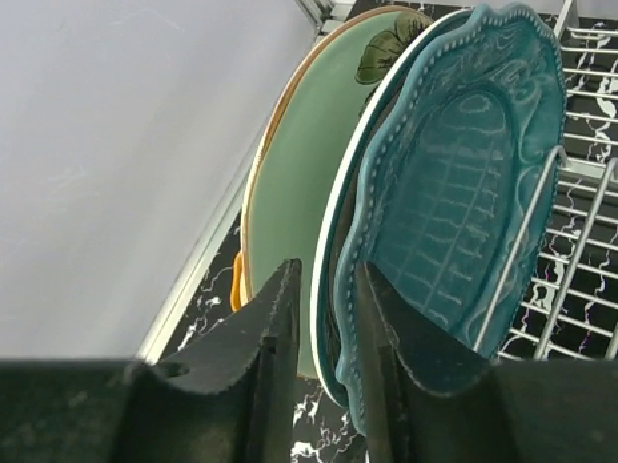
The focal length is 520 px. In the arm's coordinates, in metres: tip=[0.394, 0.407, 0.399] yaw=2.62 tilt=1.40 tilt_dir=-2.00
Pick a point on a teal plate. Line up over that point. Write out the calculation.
Teal plate: pixel (456, 156)
Spot straight below the gripper: (539, 419)
Offset right in the image: about 0.026 m, after correcting for the viewing angle (in raw pixels, the point is left of the landing spot)
Offset up in the image: about 0.077 m
Image right, in the arm's axes = (cos(yaw), sin(yaw)) = (cos(2.62), sin(2.62)) = (-0.867, 0.498)
Image up, in the arm's axes = (-sin(yaw), cos(yaw)) = (-0.498, -0.867)
Move = offset right * image right + offset up * image up = 0.026 * (-0.867, 0.498) + 0.077 * (-0.498, -0.867) = (-0.061, -0.054) m
New position = tip + move = (0.394, 0.407) + (-0.061, -0.054) = (0.333, 0.353) m
Distance to move = sqrt((-0.061)^2 + (-0.054)^2) = 0.081 m
Lined up before moving (within 0.02 m)? 0.081 >= 0.02, so no
